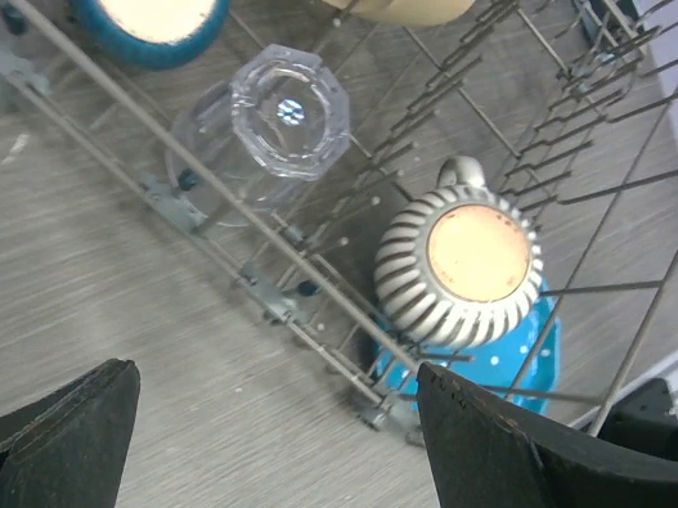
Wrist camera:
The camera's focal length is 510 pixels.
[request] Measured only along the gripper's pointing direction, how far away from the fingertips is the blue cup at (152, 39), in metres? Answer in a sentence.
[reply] Depth-wise, along the approach, the blue cup at (152, 39) lies in front of the fingers by 0.174 m.
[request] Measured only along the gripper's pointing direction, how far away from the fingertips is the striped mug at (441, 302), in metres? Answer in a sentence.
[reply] Depth-wise, along the approach, the striped mug at (441, 302) lies in front of the fingers by 0.103 m.
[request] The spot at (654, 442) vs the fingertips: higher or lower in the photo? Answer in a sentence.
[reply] In the photo, the spot at (654, 442) appears lower than the fingertips.
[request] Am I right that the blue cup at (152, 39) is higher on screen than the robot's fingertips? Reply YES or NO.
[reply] YES.
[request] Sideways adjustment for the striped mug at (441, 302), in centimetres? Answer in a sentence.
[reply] The arm's lateral step to align the jaws with the striped mug at (441, 302) is 9.1 cm right.
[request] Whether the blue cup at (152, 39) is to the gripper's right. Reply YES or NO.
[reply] NO.
